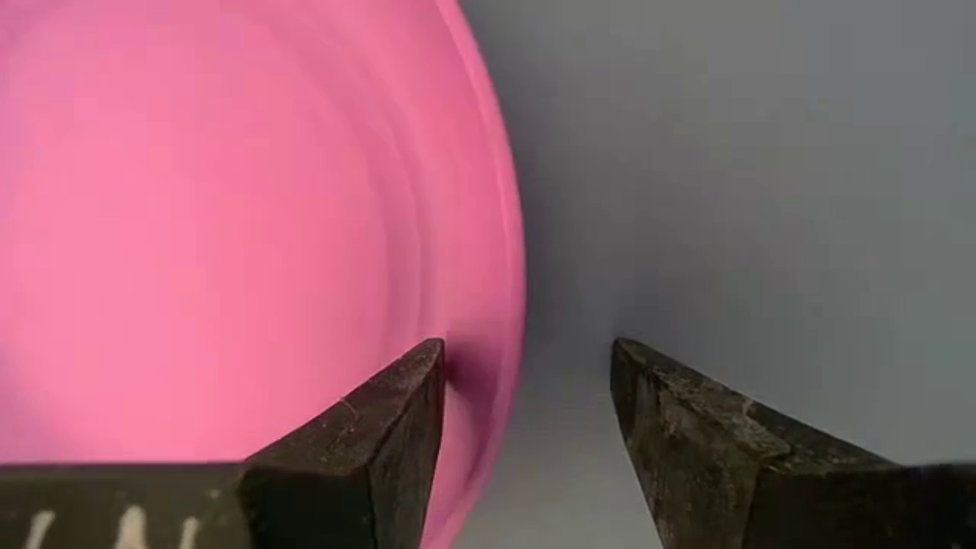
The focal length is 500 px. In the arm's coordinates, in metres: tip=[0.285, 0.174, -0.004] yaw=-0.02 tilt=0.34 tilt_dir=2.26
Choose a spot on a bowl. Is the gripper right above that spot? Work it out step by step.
Bowl: at (229, 244)
Where the gripper would land: (539, 361)
Error right in the image ~ -0.078 m
Error up in the image ~ 0.026 m
Image right, in the arm's axes = (cos(yaw), sin(yaw)) = (cos(-0.02), sin(-0.02)) = (1.000, -0.020)
Image up, in the arm's axes = (-sin(yaw), cos(yaw)) = (0.020, 1.000)
Move = error right * image right + error up * image up = -0.078 * (1.000, -0.020) + 0.026 * (0.020, 1.000) = (-0.077, 0.028) m
New position = tip + move = (0.285, 0.174) + (-0.077, 0.028) = (0.208, 0.202) m
Distance to move = sqrt((-0.077)**2 + 0.028**2) = 0.082 m
Lined up (within 0.02 m)? 0.082 >= 0.02, so no
